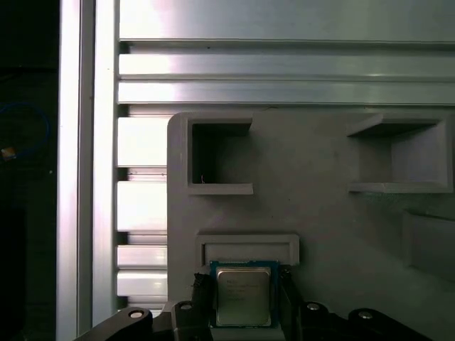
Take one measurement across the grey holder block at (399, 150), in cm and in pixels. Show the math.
Physical size ≈ 3.7 cm
Edges: (399, 115), (400, 193)
Size in the image = sqrt((400 - 399)^2 + (193 - 115)^2) = 78 px
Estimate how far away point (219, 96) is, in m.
0.176
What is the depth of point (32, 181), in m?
1.016
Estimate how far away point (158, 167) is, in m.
0.175
